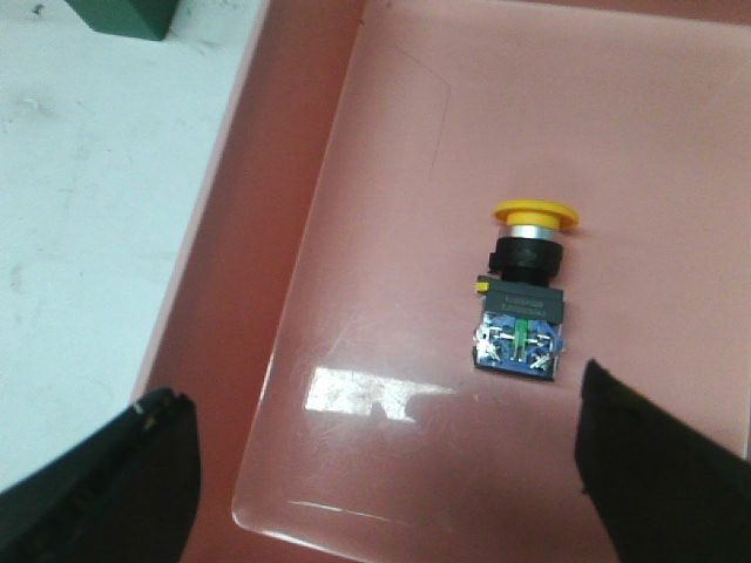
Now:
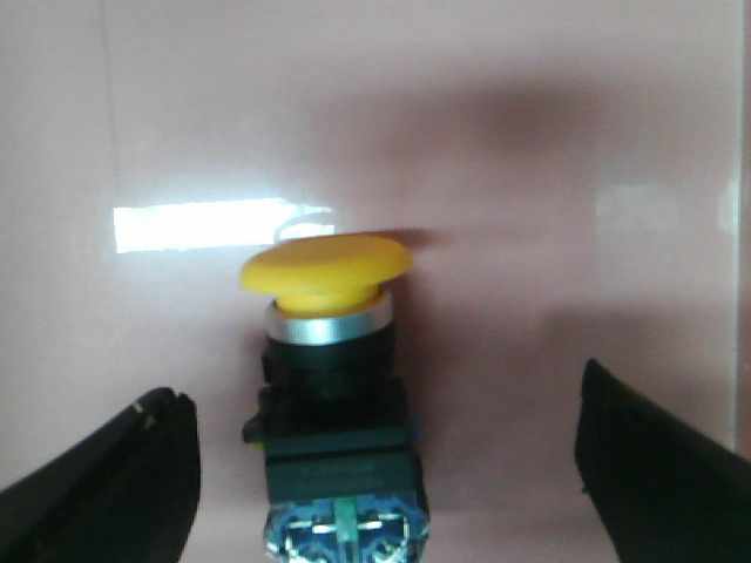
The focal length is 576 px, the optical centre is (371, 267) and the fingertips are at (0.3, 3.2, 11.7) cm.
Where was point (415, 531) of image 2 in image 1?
[556, 348]
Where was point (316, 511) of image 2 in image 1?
[506, 323]
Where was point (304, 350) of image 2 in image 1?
[517, 239]
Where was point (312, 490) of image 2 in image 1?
[508, 309]
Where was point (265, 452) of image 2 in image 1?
[488, 287]
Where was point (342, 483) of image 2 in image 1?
[524, 309]
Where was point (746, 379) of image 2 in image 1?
out of view
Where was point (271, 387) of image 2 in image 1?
[492, 269]
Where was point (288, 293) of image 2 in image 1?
[515, 209]
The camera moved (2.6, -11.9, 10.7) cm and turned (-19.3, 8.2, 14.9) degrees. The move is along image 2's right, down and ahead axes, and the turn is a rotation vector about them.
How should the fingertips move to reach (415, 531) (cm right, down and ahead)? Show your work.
In image 1: (556, 348)
Lens distortion: small
Corrected for the turn = (556, 348) rotated by (19.3, -8.2, -14.9) degrees = (461, 115)
Disparity in y = 115 - 531 = -416 px
Pixels from centre = 115 - 267 = -152 px
Depth = (focal length * move down - pixels from centre * move ahead) / disparity = (576 * (-11.9) - (-152) * 10.7) / (-416) = (-6854.4 - (-1626.4)) / (-416) = -5228 / (-416) = 12.6 cm
Right of the camera = (x - centre x) * depth / focal length = (415 - 371) * 12.6 / 576 = 1.0 cm
Down from the camera = (y - centre y) * depth / focal length = (531 - 267) * 12.6 / 576 = 5.8 cm
Offset = (right, down, depth) - fingertips = (1.0, 5.8, 12.6) - (0.3, 3.2, 11.7) = (0.7, 2.6, 0.9) cm
Would the fingertips close on that exact spot? no
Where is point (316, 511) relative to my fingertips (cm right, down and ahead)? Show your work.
In image 1: (506, 323)
Lens distortion: small
Corrected for the turn = (506, 323) rotated by (19.3, -8.2, -14.9) degrees = (409, 102)
Disparity in y = 102 - 511 = -409 px
Pixels from centre = 102 - 267 = -165 px
Depth = (focal length * move down - pixels from centre * move ahead) / disparity = (576 * (-11.9) - (-165) * 10.7) / (-409) = (-6854.4 - (-1765.5)) / (-409) = -5088.9 / (-409) = 12.4 cm
Right of the camera = (x - centre x) * depth / focal length = (316 - 371) * 12.4 / 576 = -1.2 cm
Down from the camera = (y - centre y) * depth / focal length = (511 - 267) * 12.4 / 576 = 5.3 cm
Offset = (right, down, depth) - fingertips = (-1.2, 5.3, 12.4) - (0.3, 3.2, 11.7) = (-1.5, 2.1, 0.7) cm
Would the fingertips close on that exact spot? no
